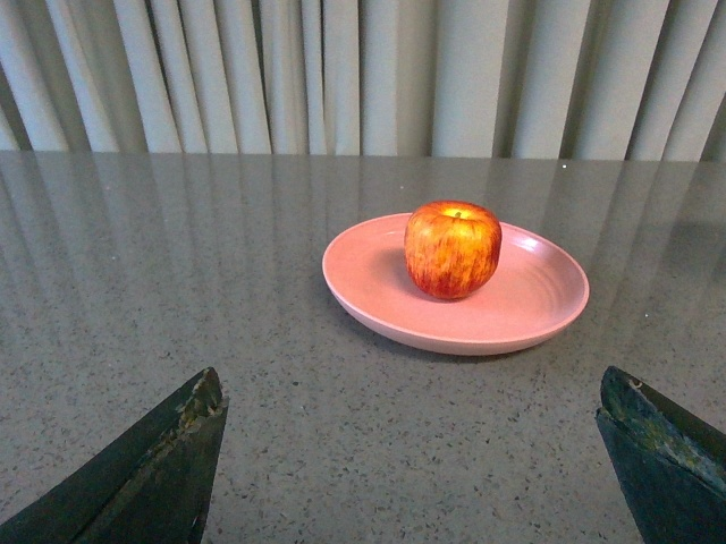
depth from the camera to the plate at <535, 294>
That's 34.4 cm.
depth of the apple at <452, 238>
That's 30.0 cm.
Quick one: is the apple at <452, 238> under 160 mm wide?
Yep
